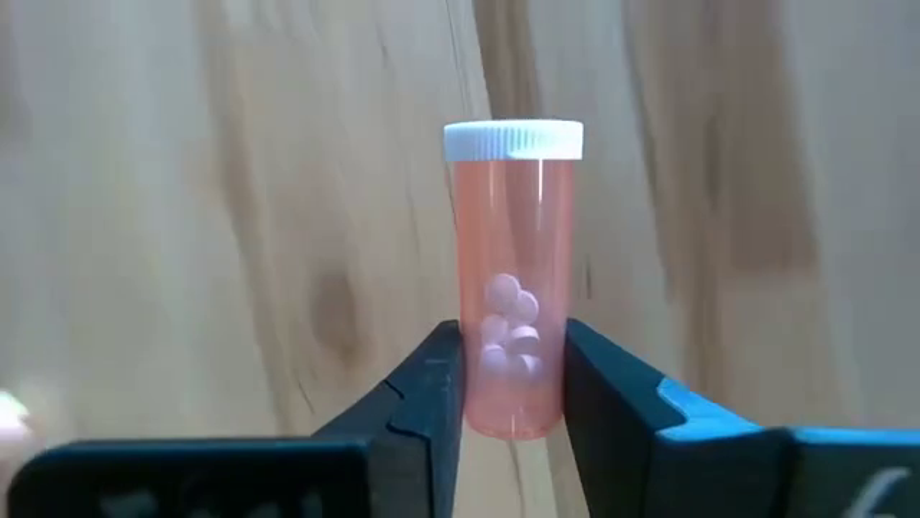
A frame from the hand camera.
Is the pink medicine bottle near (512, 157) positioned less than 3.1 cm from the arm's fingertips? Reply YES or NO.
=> NO.
